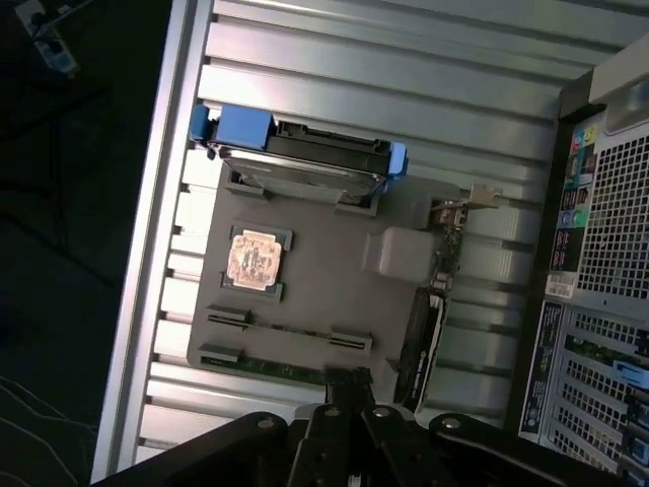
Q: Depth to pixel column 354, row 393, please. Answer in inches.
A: Approx. 5.1 inches.
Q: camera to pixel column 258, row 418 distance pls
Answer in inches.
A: Approx. 4.0 inches.
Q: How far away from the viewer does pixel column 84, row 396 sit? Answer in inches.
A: Approx. 45.7 inches.
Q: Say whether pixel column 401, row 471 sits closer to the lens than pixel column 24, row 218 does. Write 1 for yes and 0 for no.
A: 1
